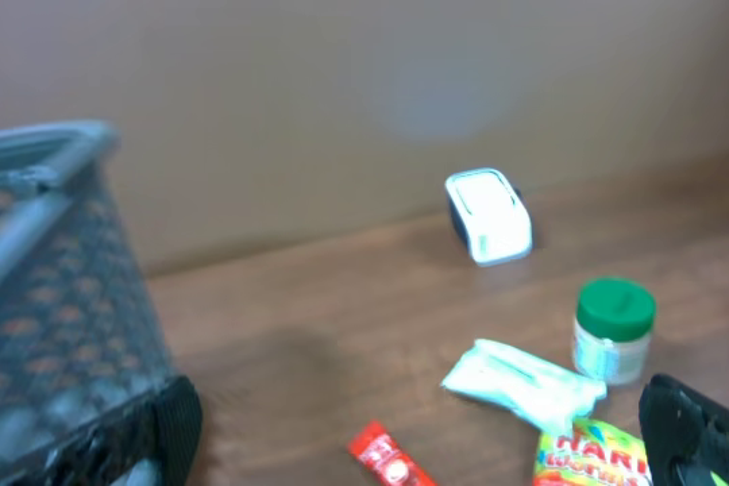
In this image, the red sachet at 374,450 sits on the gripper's left.
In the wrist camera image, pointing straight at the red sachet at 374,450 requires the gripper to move down.
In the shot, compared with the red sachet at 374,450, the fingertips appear higher.
